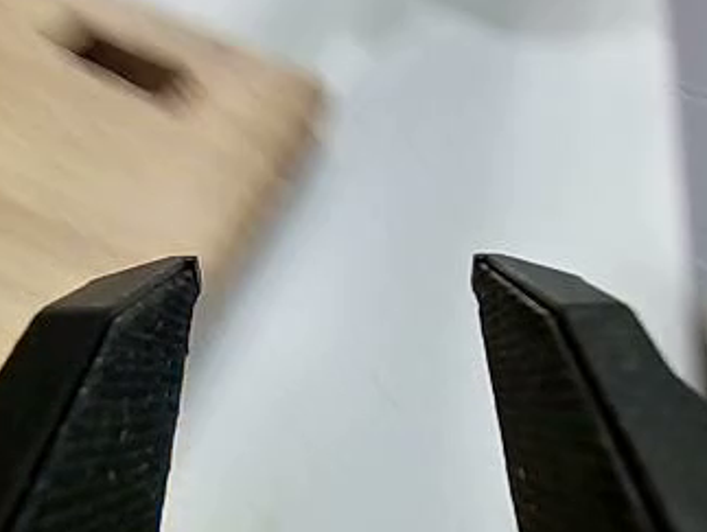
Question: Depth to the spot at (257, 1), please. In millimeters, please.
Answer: 237 mm.

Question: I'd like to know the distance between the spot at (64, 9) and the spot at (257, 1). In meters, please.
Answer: 0.078 m.

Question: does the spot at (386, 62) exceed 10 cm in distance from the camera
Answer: Yes.

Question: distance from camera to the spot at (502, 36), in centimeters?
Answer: 26.2 cm.

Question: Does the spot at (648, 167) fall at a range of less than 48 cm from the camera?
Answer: Yes.

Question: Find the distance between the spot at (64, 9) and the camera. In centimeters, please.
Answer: 17.9 cm.

